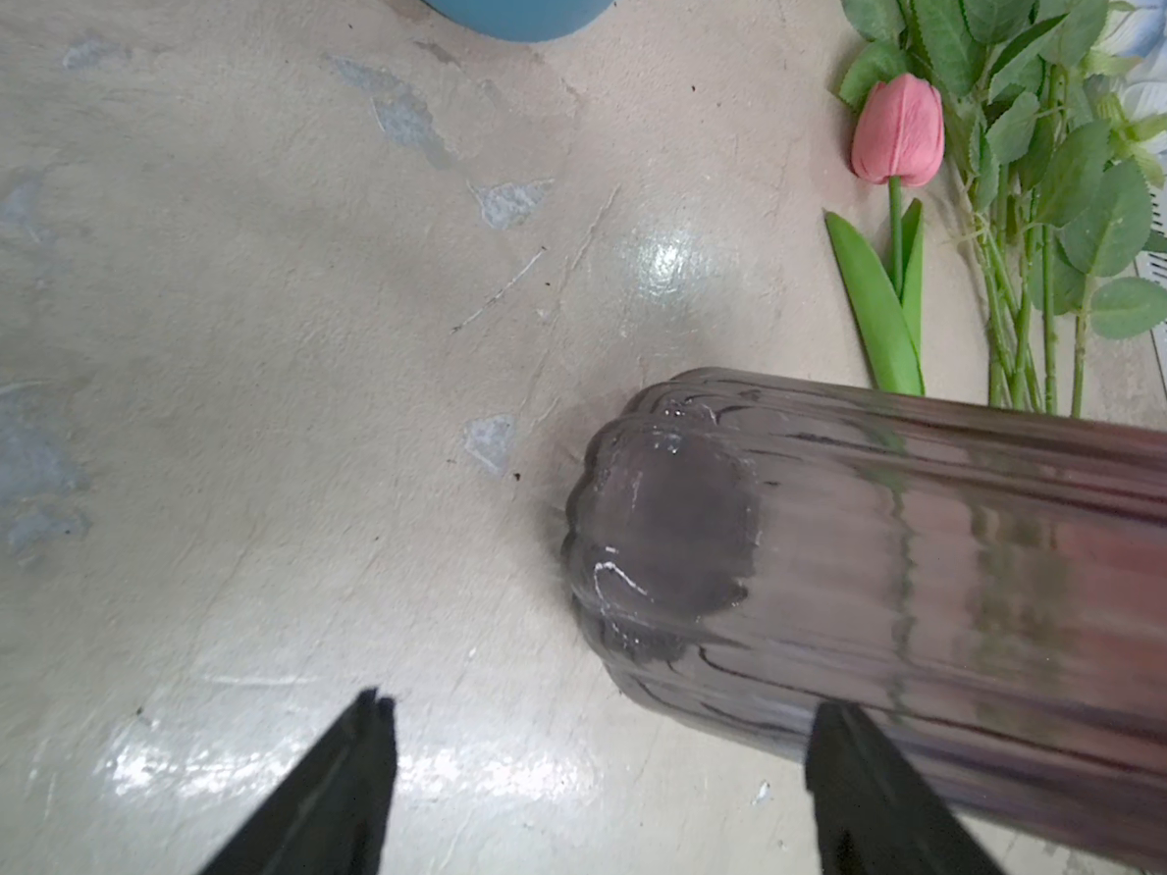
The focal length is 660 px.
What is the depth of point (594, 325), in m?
0.219
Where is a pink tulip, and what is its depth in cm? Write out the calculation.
Position in the image: (898, 128)
Opposite edges: (857, 125), (944, 134)
Size in the image = √((944 - 857)² + (134 - 125)²) = 87 px
Physical size ≈ 3.5 cm
Distance = focal length × physical size / size in the image = 660 × 3.5 / 87 = 26.6 cm
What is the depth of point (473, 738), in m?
0.188
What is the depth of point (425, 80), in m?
0.193
